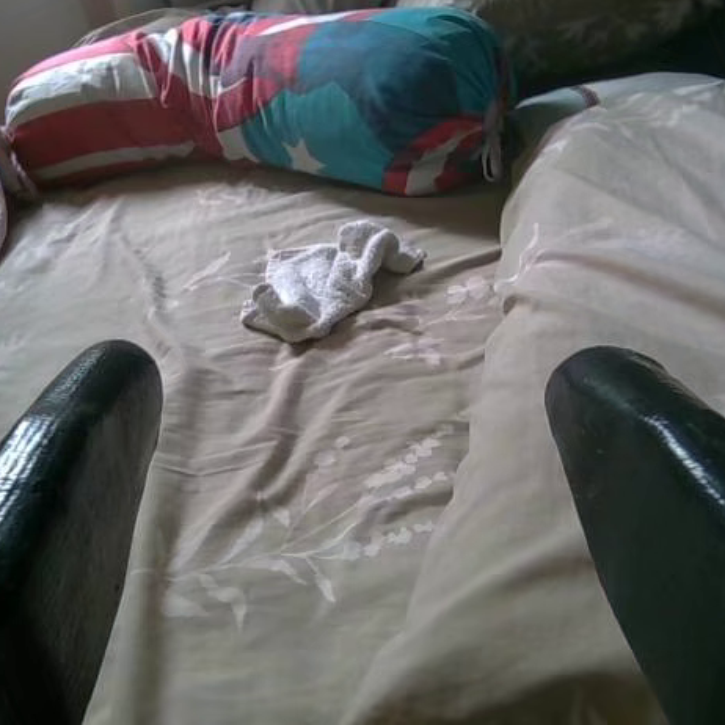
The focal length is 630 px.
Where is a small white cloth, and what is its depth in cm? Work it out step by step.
Position in the image: (317, 284)
Edge pixels: (254, 327), (384, 229)
Size in pixels = sqrt((384 - 254)^2 + (327 - 229)^2) = 163 px
True size ≈ 16.8 cm
Depth = focal length * true size / size in pixels = 630 * 16.8 / 163 = 64.9 cm
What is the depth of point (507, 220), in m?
0.61
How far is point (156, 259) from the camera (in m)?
0.79
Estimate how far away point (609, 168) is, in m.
0.51
